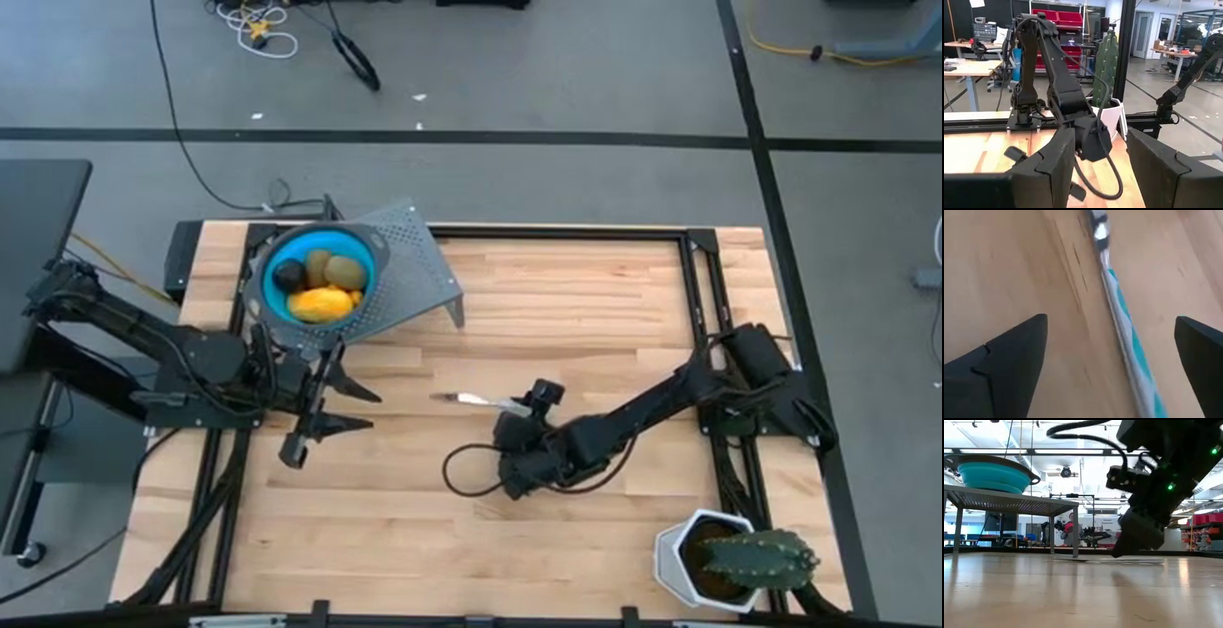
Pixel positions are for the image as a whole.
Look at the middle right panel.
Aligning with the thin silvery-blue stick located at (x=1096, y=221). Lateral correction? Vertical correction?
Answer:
left by 0.008 metres; up by 0.034 metres
